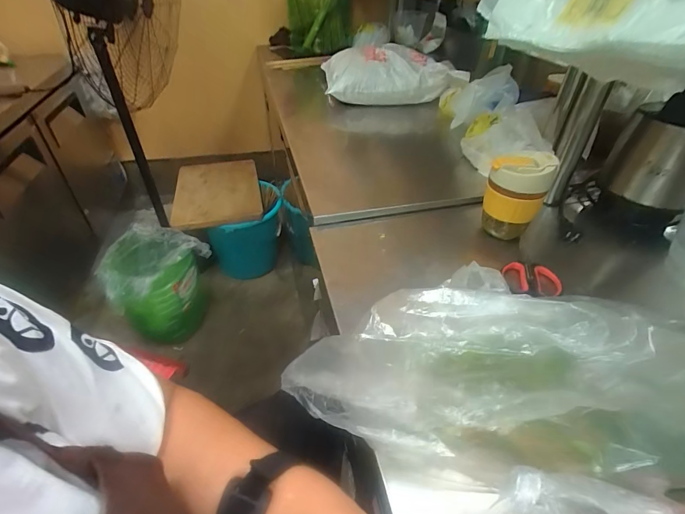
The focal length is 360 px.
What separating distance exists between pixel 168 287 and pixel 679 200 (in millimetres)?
1298

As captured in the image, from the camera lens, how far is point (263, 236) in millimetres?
1723

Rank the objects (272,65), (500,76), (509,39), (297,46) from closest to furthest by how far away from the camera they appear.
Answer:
(509,39), (500,76), (272,65), (297,46)

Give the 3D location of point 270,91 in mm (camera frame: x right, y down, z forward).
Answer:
(-344, -792, 1709)

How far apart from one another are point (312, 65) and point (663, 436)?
154.9 cm

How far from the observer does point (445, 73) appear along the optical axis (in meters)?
1.067

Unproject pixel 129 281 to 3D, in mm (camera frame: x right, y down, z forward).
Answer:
(-697, 79, 1169)

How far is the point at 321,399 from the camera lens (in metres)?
0.295

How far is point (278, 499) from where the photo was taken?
0.223 metres

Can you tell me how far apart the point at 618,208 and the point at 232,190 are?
1.405 meters

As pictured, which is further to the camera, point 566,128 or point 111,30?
point 111,30

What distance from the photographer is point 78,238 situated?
1.305 m

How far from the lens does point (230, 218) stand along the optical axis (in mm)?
1456

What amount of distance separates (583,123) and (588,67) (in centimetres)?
9.0

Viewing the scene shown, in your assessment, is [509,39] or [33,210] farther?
[33,210]

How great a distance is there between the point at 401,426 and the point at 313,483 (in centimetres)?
7.9

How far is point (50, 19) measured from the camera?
3.736 feet

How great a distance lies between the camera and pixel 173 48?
4.446ft

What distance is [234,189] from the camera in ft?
5.360

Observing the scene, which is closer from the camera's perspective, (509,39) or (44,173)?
(509,39)

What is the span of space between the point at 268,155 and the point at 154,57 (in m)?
0.934

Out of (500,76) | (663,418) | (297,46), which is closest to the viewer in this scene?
(663,418)

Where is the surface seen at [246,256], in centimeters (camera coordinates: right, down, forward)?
(-47.7, -0.4, 177.1)
